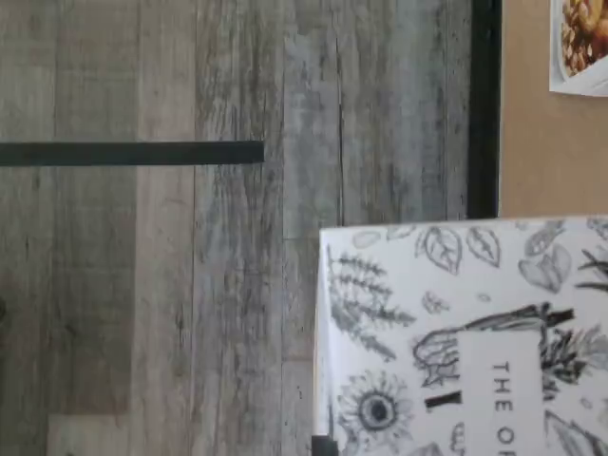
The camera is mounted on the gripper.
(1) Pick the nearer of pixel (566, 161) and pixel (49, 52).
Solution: Of pixel (566, 161) and pixel (49, 52), the shallower in depth is pixel (566, 161).
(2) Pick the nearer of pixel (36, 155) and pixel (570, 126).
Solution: Of pixel (36, 155) and pixel (570, 126), the shallower in depth is pixel (570, 126).
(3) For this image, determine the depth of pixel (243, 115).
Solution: Measured from the camera, pixel (243, 115) is 46.6 cm away.
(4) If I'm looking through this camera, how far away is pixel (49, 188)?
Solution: Seen from the camera, pixel (49, 188) lies at a depth of 46.0 cm.
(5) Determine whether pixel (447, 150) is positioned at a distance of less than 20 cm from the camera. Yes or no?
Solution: No.
